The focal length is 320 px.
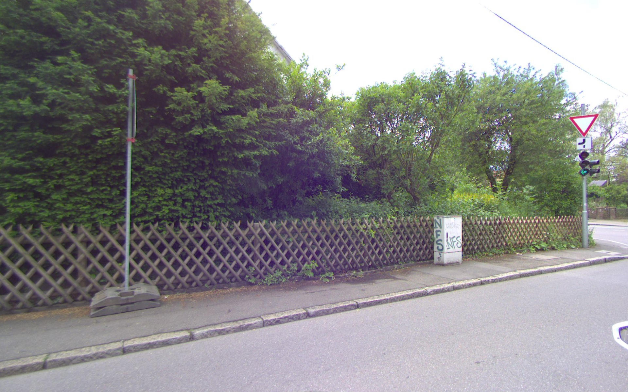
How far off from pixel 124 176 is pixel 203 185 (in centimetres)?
126

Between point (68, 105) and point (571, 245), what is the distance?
14.0 metres

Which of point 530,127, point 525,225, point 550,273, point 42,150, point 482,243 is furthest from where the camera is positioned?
point 530,127

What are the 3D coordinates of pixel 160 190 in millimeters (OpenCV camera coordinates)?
(-2349, -110, 4859)

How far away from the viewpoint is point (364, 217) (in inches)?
268

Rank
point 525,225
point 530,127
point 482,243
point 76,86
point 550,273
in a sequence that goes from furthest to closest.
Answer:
point 530,127, point 525,225, point 482,243, point 550,273, point 76,86

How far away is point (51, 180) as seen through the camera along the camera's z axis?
14.0 ft

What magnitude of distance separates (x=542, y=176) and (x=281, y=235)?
12.2 meters

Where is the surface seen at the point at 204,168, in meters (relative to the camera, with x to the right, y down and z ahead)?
(-1.79, -0.46, 5.18)

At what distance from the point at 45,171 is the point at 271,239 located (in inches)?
130

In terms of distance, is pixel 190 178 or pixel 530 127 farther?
pixel 530 127

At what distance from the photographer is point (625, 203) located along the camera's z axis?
36052mm

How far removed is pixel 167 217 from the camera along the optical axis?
5134 millimetres

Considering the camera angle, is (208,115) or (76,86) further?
(208,115)

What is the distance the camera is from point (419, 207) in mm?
8189

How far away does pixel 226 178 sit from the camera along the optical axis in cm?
547

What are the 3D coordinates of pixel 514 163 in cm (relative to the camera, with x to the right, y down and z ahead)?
(870, -146, 1417)

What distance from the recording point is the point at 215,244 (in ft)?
18.8

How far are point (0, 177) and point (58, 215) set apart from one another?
2.42ft

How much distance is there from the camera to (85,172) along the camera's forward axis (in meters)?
4.39

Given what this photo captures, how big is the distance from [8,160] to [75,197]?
2.54 feet

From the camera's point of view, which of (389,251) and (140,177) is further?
(389,251)

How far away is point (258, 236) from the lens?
5552 mm
